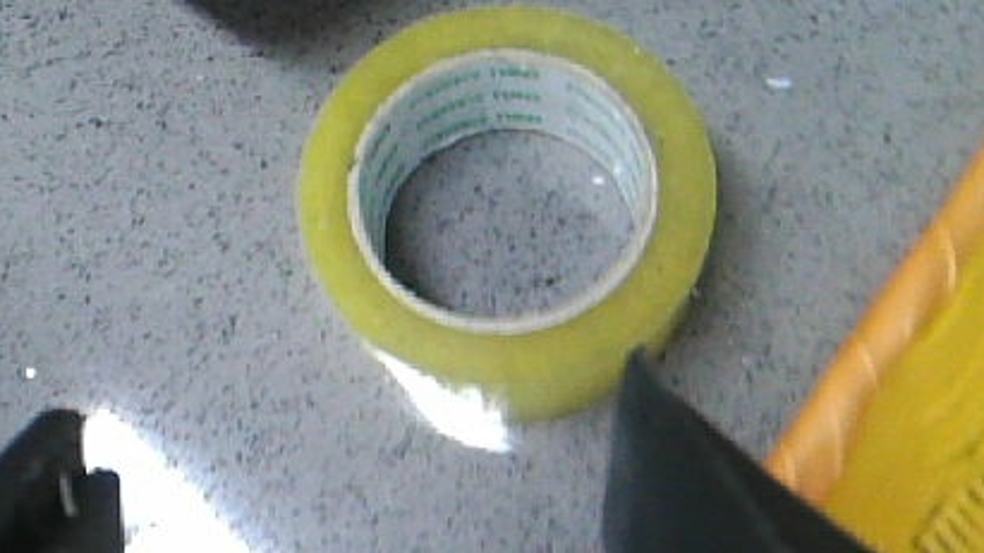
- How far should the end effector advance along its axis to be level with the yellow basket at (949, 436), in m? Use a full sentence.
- The remaining forward travel before the fingers are even with the yellow basket at (949, 436) is 0.139 m.
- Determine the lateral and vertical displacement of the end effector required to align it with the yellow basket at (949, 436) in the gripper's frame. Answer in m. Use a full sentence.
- To center the yellow basket at (949, 436) on the tool axis, the gripper moves 0.139 m to the right and 0.085 m down.
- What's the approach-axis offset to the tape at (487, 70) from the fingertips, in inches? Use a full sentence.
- Projected onto the approach axis, the distance from the fingertips to the tape at (487, 70) comes to 8.9 in.
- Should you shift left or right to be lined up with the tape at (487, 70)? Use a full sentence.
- Relative to my fingers, the tape at (487, 70) is on my right.
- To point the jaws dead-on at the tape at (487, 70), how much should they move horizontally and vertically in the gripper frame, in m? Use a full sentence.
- To center the tape at (487, 70) on the tool axis, the gripper moves 0.040 m to the right and 0.022 m down.
